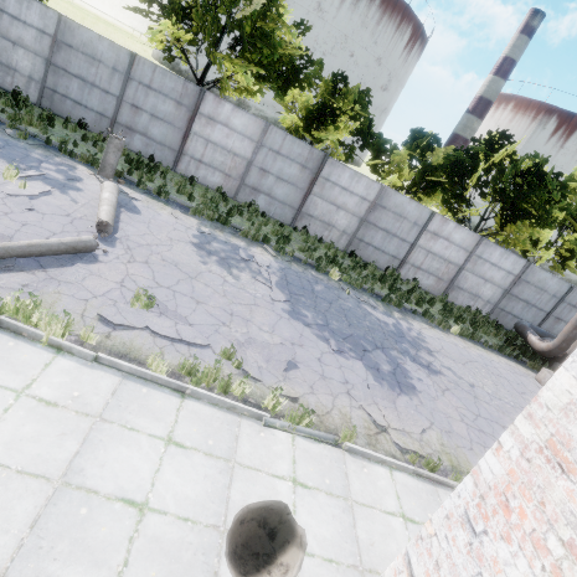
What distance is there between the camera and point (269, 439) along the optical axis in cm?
680

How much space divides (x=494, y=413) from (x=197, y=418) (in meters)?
9.15

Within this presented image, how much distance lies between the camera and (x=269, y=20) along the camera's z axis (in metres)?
15.6

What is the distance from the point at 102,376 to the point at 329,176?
44.9 feet

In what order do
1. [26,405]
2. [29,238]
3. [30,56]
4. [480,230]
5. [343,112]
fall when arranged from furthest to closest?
1. [480,230]
2. [343,112]
3. [30,56]
4. [29,238]
5. [26,405]

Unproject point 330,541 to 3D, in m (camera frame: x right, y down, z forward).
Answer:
(0.60, 3.48, 5.72)

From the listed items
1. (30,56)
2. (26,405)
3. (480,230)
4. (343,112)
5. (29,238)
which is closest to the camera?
(26,405)

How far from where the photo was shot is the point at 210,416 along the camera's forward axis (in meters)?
6.66

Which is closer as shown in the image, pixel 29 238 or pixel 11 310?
pixel 11 310

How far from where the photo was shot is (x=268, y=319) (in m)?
10.2

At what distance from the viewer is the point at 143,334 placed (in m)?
7.60

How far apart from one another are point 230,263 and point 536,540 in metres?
10.4

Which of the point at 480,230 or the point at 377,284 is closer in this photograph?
the point at 377,284

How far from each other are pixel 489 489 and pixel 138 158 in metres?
16.4

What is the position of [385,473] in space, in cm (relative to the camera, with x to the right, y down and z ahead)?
(178, 333, 736)

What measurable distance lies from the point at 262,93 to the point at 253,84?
5.80ft

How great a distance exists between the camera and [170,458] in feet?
18.7

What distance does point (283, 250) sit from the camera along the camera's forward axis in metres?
14.6

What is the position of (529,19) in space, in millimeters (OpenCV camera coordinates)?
(42195, -47272, 64306)

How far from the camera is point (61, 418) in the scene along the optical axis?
5.49m

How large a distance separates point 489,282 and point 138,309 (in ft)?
58.5

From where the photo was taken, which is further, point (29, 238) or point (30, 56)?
point (30, 56)

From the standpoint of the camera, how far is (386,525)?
6.38 meters
